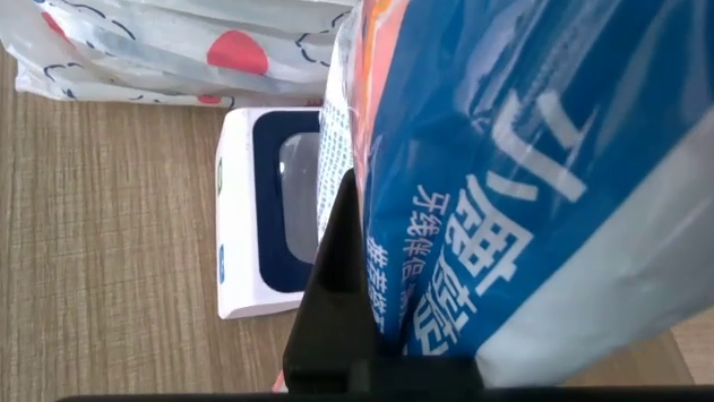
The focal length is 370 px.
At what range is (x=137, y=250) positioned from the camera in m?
0.186

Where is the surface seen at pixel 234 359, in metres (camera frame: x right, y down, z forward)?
(-0.062, 0.081, 0.188)

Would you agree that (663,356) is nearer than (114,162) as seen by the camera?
No

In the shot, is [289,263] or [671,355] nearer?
[289,263]

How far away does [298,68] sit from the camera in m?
0.206

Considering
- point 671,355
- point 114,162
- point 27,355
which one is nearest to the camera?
point 27,355

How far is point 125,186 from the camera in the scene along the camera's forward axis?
0.193 m

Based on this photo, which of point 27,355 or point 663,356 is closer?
point 27,355

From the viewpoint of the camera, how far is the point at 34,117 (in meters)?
0.188

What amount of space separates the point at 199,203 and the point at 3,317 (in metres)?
0.095

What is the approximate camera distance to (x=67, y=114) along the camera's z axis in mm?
194

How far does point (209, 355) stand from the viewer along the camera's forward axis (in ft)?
0.606

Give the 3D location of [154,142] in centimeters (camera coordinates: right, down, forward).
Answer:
(-11.3, -3.3, 20.5)

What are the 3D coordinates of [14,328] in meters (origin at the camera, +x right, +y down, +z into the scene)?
(-0.151, 0.056, 0.161)

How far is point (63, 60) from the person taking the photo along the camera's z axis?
0.181 m

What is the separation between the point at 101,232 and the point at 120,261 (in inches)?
0.68

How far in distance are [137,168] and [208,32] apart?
0.082 meters

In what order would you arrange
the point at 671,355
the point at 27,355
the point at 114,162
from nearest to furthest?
1. the point at 27,355
2. the point at 114,162
3. the point at 671,355

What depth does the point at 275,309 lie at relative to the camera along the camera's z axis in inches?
6.92

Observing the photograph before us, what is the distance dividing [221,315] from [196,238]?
4.4 centimetres

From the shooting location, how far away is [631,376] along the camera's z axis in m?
0.266

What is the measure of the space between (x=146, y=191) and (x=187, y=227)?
2.8 centimetres

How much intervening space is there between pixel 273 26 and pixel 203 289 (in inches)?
5.38
